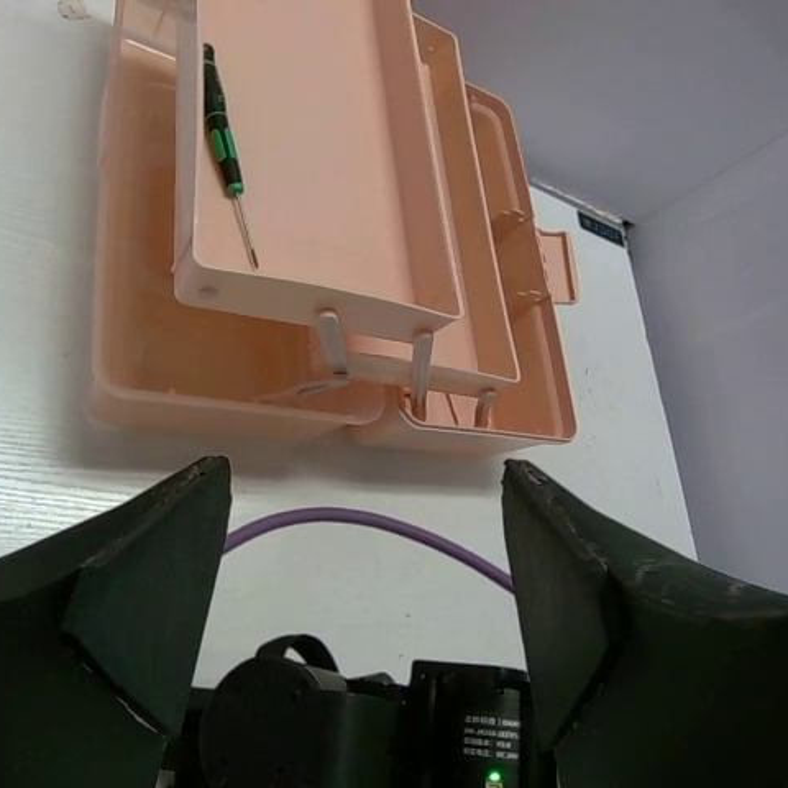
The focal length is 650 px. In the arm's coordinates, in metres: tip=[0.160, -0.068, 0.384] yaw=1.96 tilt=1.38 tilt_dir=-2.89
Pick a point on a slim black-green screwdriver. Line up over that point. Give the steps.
Slim black-green screwdriver: at (219, 130)
Going straight down, the gripper lands at: (48, 623)
Error right in the picture: about -0.002 m
Error up in the picture: about 0.261 m
Picture right, in the arm's axes = (cos(yaw), sin(yaw)) = (cos(1.96), sin(1.96)) = (-0.379, 0.925)
Picture up, in the arm's axes = (-sin(yaw), cos(yaw)) = (-0.925, -0.379)
Move = error right * picture right + error up * picture up = -0.002 * (-0.379, 0.925) + 0.261 * (-0.925, -0.379) = (-0.241, -0.101) m
New position = tip + move = (0.160, -0.068) + (-0.241, -0.101) = (-0.081, -0.169) m
Length of the move = sqrt((-0.241)^2 + (-0.101)^2) = 0.261 m
Already lined up (within 0.02 m)? 0.261 >= 0.02, so no
